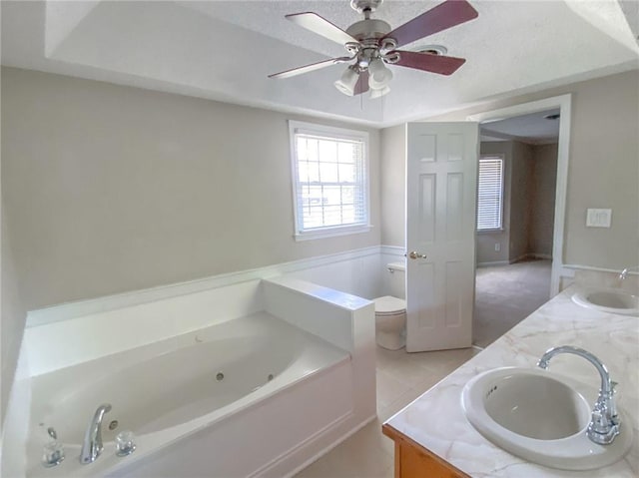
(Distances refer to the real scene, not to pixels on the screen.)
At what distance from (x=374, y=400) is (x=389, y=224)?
2.02m

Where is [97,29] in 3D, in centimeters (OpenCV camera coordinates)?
(-118, -111, 162)

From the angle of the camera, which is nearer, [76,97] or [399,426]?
[399,426]

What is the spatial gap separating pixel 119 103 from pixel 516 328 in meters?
2.59

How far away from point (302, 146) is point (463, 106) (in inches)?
59.5

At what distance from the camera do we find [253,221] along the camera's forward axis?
260cm

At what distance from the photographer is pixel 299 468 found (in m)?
1.67

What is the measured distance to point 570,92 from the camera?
2.24 metres

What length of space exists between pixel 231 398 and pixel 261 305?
2.48 feet

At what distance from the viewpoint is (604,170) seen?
2.13 m

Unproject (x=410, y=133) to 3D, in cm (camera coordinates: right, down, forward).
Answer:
(78, -91, 262)

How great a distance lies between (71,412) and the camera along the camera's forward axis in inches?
64.7

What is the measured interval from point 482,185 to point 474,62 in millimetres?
3784

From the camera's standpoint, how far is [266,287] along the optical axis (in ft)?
8.63

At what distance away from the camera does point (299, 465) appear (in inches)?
65.8

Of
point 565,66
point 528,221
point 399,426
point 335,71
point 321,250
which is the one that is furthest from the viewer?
point 528,221

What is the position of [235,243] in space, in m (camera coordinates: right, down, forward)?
(-0.69, 0.04, 2.52)

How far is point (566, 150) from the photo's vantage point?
2283 mm

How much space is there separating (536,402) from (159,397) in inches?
81.4

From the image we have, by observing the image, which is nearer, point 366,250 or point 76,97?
point 76,97

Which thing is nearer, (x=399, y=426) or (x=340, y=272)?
(x=399, y=426)

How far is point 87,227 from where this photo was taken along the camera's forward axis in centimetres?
190

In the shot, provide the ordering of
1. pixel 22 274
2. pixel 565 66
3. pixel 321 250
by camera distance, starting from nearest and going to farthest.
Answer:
pixel 22 274, pixel 565 66, pixel 321 250
